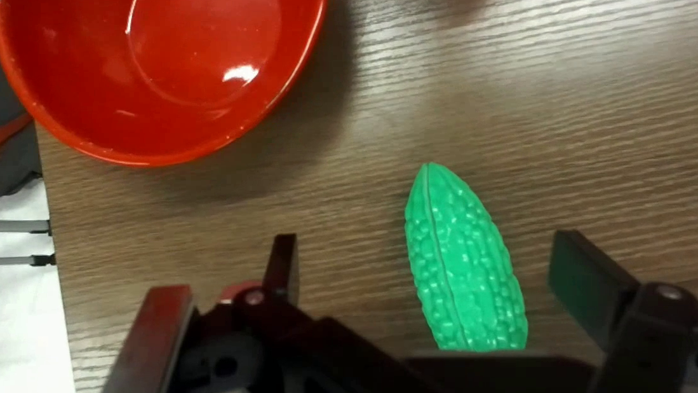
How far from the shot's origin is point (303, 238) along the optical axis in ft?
0.811

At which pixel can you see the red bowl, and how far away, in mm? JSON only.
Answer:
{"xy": [82, 78], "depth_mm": 240}

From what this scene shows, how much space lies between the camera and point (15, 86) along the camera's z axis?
21.4 centimetres

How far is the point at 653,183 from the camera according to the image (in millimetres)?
219

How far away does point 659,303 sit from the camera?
0.372 ft

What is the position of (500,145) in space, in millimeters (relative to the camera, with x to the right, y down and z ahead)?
(75, -25, 230)

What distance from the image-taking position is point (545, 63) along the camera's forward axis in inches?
8.94

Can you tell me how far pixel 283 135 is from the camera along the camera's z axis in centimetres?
24.9

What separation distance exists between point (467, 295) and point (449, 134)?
8.3 cm

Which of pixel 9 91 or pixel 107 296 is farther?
pixel 9 91

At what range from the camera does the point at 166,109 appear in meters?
0.251

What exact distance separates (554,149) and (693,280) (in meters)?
0.086

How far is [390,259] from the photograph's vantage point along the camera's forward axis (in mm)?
240

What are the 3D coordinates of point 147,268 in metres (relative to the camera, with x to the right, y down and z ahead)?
(-0.114, 0.040, 0.261)

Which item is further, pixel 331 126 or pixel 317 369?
pixel 331 126

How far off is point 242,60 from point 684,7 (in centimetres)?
21.4

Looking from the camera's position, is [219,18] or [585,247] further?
[219,18]

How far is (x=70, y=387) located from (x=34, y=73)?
105.7 centimetres

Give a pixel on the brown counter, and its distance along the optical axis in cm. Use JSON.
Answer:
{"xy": [609, 123], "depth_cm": 22.2}
